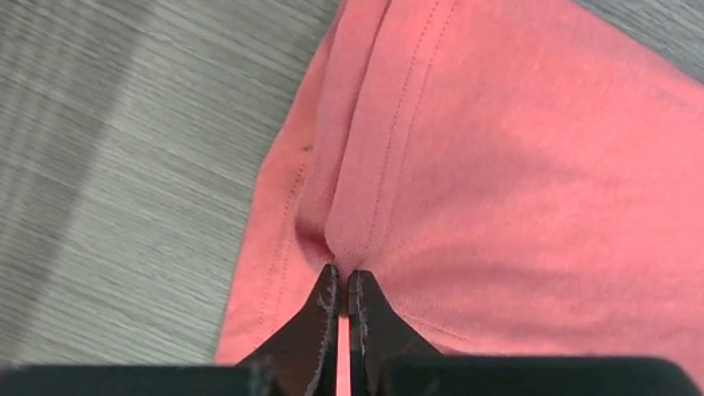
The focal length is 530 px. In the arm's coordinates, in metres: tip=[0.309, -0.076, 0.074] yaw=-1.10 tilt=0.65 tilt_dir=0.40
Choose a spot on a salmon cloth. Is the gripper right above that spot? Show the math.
Salmon cloth: at (544, 193)
Spot straight below the gripper: (343, 238)
Gap right in the image ≈ 0.077 m
Gap up in the image ≈ 0.016 m
Image right, in the arm's axes = (cos(yaw), sin(yaw)) = (cos(-1.10), sin(-1.10)) = (0.454, -0.891)
Image up, in the arm's axes = (-sin(yaw), cos(yaw)) = (0.891, 0.454)
Move = gap right × image right + gap up × image up = 0.077 × (0.454, -0.891) + 0.016 × (0.891, 0.454) = (0.049, -0.061) m
Goal = tip + move = (0.309, -0.076) + (0.049, -0.061) = (0.358, -0.137) m
Length of the move = √(0.049² + (-0.061)²) = 0.078 m
Lined up (within 0.02 m)? 0.078 ≥ 0.02, so no
